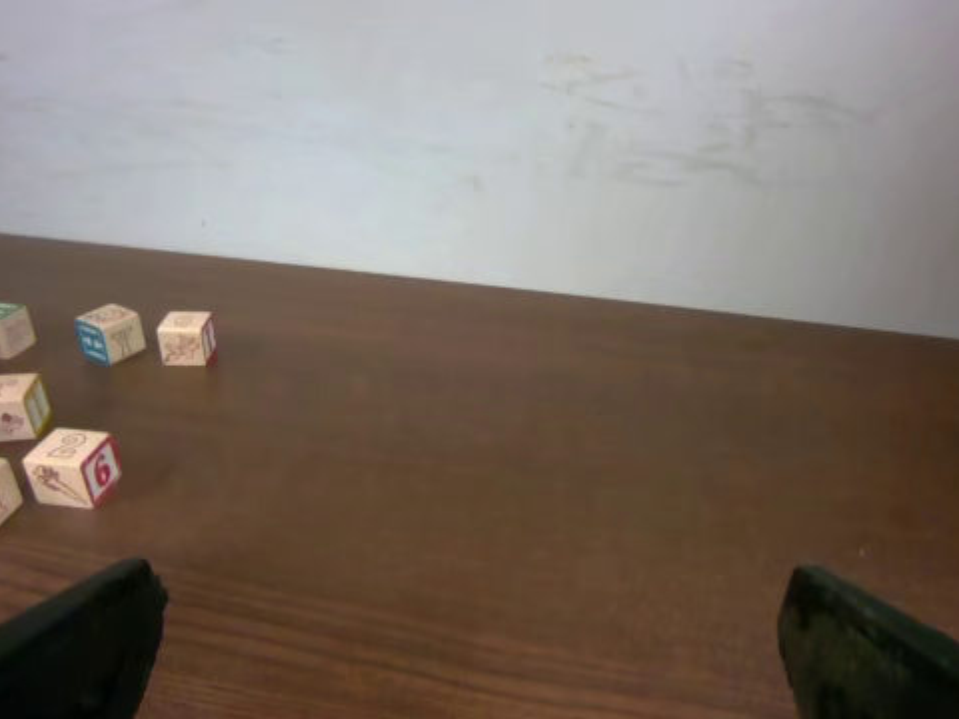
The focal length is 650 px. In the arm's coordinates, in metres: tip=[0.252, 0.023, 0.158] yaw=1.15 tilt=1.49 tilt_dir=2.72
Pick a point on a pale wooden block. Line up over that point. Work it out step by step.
Pale wooden block: at (70, 462)
Where the gripper would land: below the picture
Offset right in the picture: about -0.195 m
Offset up in the picture: about 0.192 m
Picture right, in the arm's axes = (cos(yaw), sin(yaw)) = (cos(1.15), sin(1.15)) = (0.408, 0.913)
Picture up, in the arm's axes = (-sin(yaw), cos(yaw)) = (-0.913, 0.408)
Move = offset right * picture right + offset up * picture up = -0.195 * (0.408, 0.913) + 0.192 * (-0.913, 0.408) = (-0.255, -0.100) m
Target = tip + move = (0.252, 0.023) + (-0.255, -0.100) = (-0.003, -0.077) m
Distance to move = sqrt((-0.255)^2 + (-0.100)^2) = 0.274 m
Lined up before the move (within 0.02 m)? 0.274 >= 0.02, so no
